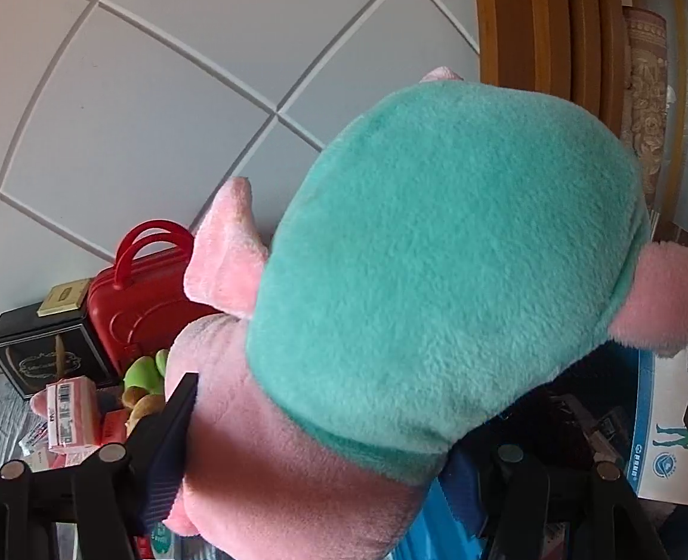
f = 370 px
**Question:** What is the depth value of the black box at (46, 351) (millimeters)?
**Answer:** About 529 millimeters

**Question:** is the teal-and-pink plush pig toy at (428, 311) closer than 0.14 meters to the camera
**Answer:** Yep

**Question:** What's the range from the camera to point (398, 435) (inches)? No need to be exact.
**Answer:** About 3 inches

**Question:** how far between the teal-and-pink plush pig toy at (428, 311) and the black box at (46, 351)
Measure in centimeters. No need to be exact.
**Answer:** About 76 centimeters

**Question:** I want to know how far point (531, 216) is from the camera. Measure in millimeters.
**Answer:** About 65 millimeters

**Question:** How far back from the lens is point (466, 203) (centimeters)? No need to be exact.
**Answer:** About 7 centimeters

